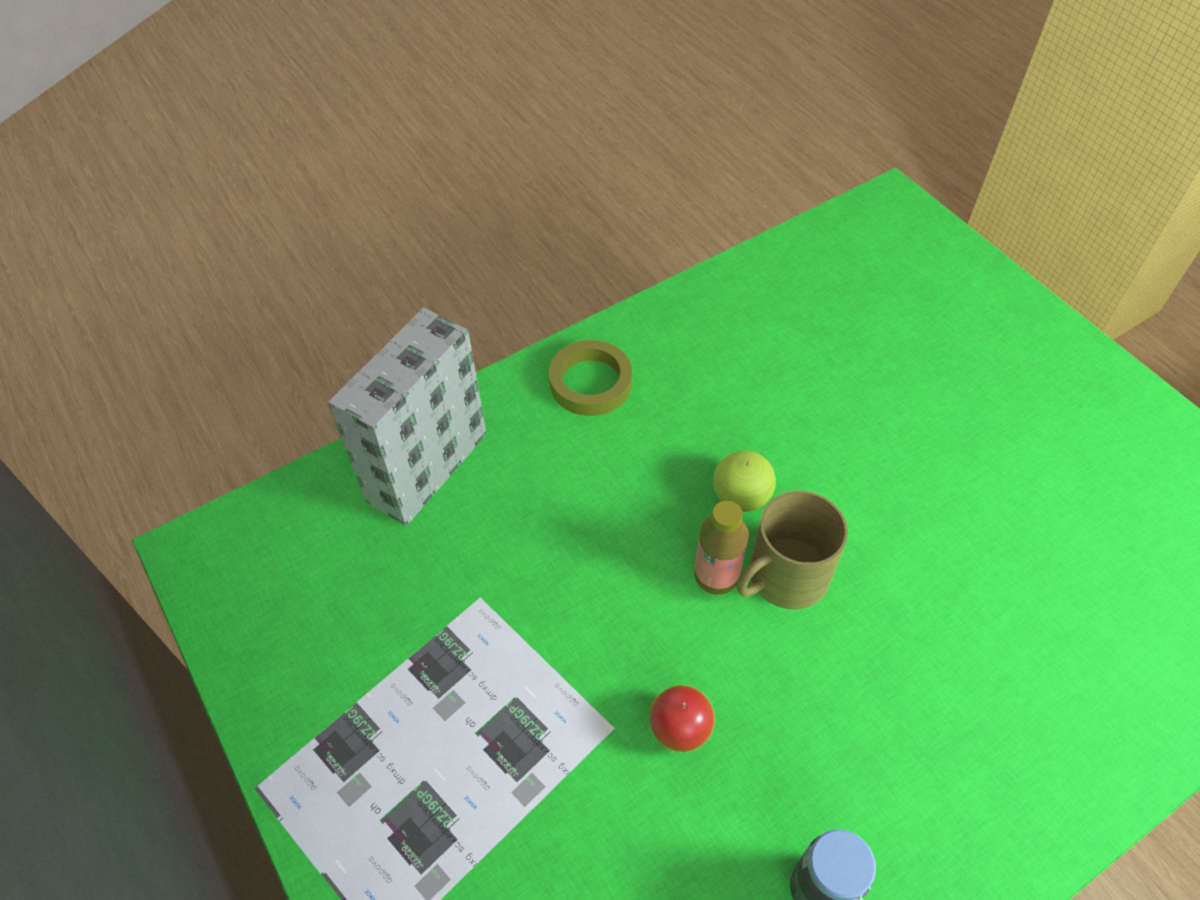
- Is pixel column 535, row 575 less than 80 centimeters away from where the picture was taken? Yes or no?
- no
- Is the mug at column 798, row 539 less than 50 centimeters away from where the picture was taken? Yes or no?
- no
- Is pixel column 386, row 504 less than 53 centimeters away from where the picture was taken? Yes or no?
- no
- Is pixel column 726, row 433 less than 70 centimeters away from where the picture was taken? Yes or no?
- no
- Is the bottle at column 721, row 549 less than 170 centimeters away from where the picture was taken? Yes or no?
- yes
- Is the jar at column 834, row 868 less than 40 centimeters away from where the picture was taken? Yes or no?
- no
